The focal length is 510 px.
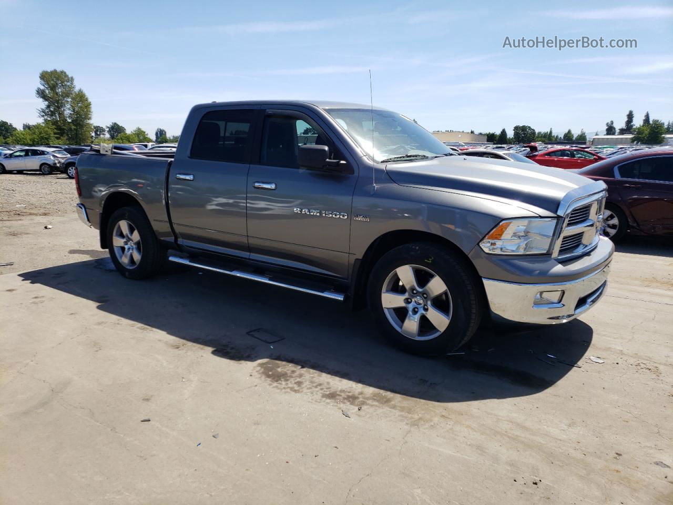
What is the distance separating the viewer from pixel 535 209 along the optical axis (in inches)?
142

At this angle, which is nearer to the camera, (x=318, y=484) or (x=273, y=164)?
(x=318, y=484)

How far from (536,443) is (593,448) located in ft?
1.02

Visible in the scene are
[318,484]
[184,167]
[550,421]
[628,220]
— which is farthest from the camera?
[628,220]

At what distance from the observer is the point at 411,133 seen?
5.19 meters

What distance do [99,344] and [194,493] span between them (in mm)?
2290

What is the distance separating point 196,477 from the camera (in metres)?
2.67

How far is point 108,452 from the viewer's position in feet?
9.45

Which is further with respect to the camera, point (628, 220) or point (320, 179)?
point (628, 220)

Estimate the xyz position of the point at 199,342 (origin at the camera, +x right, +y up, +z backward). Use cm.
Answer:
(-119, -78, -445)

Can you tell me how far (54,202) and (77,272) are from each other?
353 inches

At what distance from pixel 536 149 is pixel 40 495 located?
16587 mm

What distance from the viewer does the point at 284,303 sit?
216 inches

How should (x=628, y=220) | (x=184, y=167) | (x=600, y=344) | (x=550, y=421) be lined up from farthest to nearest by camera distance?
1. (x=628, y=220)
2. (x=184, y=167)
3. (x=600, y=344)
4. (x=550, y=421)

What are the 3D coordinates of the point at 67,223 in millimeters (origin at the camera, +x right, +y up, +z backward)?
(-5585, 594, -10641)

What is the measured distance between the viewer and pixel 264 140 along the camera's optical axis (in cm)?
495

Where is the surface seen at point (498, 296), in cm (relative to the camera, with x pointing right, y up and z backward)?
(114, -31, -363)

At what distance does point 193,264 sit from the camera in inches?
216

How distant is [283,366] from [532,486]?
198cm

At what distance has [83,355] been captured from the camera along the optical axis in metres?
4.14

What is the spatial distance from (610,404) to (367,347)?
1.83 meters

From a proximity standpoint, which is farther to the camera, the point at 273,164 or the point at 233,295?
the point at 233,295

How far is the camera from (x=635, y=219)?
8391 mm
